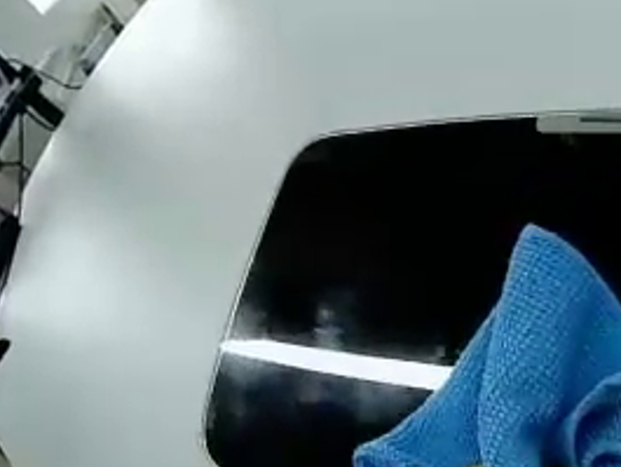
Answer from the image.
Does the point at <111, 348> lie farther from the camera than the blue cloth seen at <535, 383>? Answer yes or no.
yes
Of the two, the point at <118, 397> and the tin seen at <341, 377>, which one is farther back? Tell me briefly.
This photo doesn't show any tin.
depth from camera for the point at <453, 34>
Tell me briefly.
Estimated at 0.244 metres.
